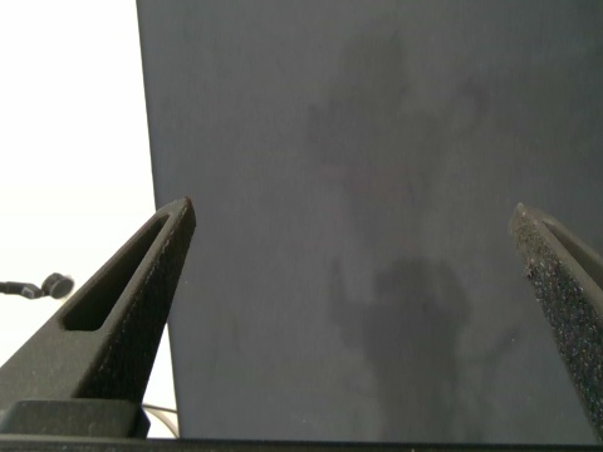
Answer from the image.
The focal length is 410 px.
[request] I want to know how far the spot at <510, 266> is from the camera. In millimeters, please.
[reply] about 378 millimeters
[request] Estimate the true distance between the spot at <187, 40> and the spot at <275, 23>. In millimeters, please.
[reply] about 106 millimeters
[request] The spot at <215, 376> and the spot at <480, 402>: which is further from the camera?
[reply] the spot at <215, 376>
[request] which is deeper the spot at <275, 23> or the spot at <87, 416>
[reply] the spot at <275, 23>
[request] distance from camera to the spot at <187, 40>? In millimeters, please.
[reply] about 473 millimeters
